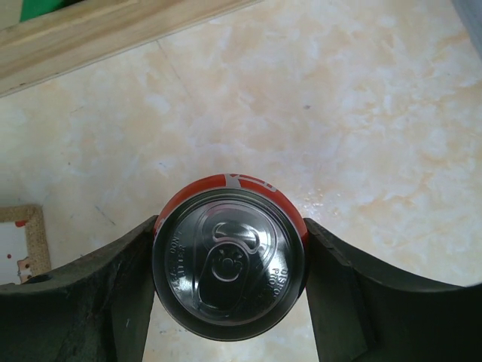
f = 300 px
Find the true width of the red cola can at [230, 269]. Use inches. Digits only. 2.2
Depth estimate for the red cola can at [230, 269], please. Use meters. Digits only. 0.104
